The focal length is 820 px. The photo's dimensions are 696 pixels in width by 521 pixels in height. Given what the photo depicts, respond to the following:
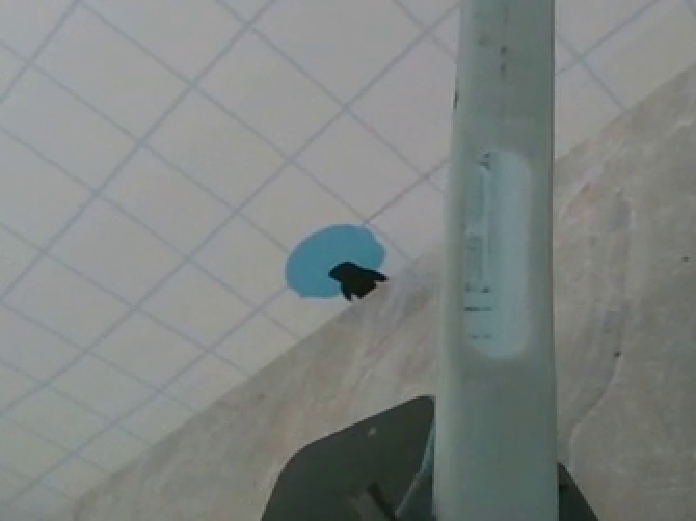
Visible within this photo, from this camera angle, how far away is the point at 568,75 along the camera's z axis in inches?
19.55

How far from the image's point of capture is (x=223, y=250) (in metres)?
0.639

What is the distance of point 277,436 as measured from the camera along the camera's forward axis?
0.605 metres

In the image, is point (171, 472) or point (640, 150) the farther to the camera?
point (171, 472)

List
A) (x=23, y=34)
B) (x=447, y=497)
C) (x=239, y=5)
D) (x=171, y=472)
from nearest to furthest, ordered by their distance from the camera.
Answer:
(x=447, y=497)
(x=239, y=5)
(x=23, y=34)
(x=171, y=472)

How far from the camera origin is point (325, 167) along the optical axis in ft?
1.876

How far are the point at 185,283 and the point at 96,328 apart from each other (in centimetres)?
10.2

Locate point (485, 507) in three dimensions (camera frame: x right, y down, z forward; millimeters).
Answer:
(12, 21, 71)

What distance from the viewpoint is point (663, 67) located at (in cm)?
48.2

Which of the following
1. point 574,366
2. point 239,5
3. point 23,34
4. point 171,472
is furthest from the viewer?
point 171,472

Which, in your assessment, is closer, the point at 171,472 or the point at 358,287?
the point at 358,287

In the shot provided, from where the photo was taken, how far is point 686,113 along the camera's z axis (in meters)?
0.430

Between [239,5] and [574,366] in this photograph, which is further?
[239,5]

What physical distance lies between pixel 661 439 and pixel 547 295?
281 mm

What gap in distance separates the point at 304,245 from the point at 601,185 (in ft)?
0.806

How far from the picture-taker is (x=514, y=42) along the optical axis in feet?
0.269

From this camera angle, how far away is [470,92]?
0.267ft

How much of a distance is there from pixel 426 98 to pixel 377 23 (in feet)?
0.196

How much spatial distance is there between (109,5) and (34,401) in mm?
424

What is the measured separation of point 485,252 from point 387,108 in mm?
467

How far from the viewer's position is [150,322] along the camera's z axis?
0.705 metres

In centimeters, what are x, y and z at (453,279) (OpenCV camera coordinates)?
(1.0, 0.2, 7.7)

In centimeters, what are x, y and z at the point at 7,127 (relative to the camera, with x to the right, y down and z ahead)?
(-22.9, -9.2, 58.9)
